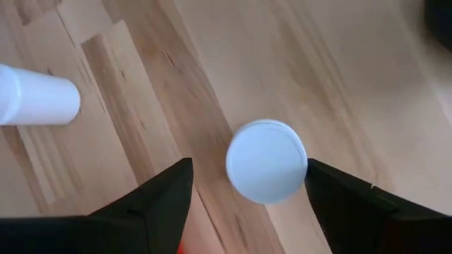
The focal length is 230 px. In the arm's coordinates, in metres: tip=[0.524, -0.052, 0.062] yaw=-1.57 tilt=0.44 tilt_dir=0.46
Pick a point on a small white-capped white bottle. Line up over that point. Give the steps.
Small white-capped white bottle: pixel (266, 161)
Going straight down, the gripper lands at: (251, 166)
Gap right in the image: about 0.007 m
Gap up in the image: about 0.004 m
Image right, in the arm's axes = (cos(yaw), sin(yaw)) = (cos(-1.57), sin(-1.57)) = (0.001, -1.000)
Image up, in the arm's axes = (-sin(yaw), cos(yaw)) = (1.000, 0.001)
Move = gap right * image right + gap up * image up = 0.007 * (0.001, -1.000) + 0.004 * (1.000, 0.001) = (0.004, -0.007) m
Target = tip + move = (0.524, -0.052) + (0.004, -0.007) = (0.528, -0.059) m
Distance to move = sqrt(0.004^2 + (-0.007)^2) = 0.008 m
Lined up to begin with (within 0.02 m)? 0.008 < 0.02, so yes
